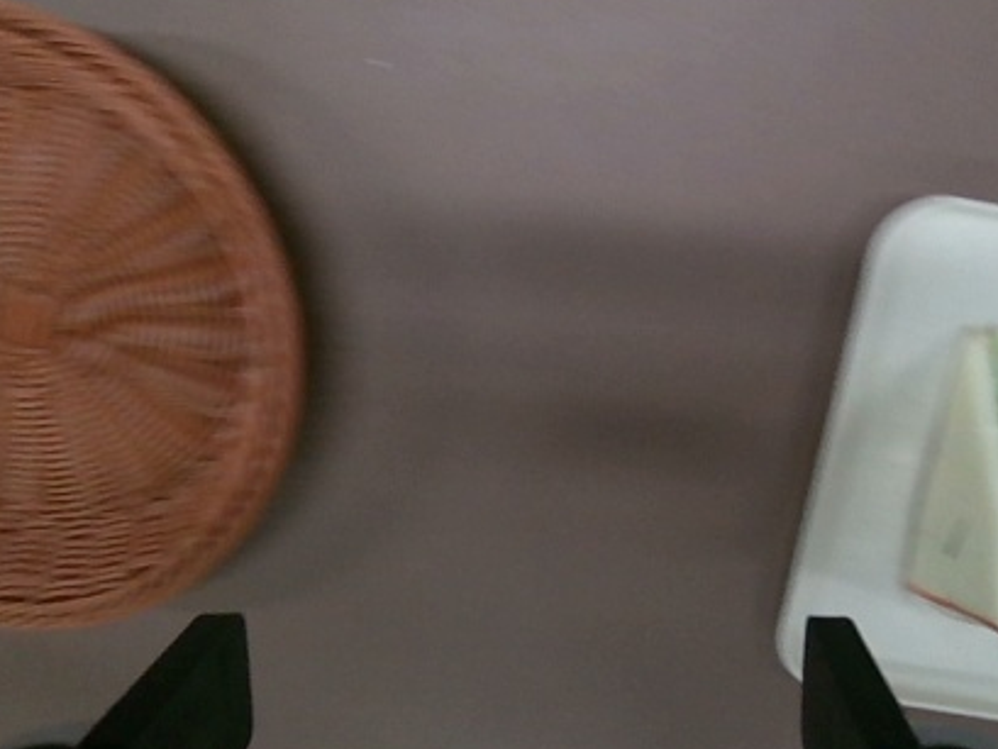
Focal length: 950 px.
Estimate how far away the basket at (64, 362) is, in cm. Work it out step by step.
Real size ≈ 28.0 cm
Edges: (59, 23), (59, 625)
Size in the image = 625 - 23 = 602 px
Distance = focal length * real size / size in the image = 950 * 28.0 / 602 = 44.2 cm
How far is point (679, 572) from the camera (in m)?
0.50
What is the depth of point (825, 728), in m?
0.13
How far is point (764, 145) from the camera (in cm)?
44.2
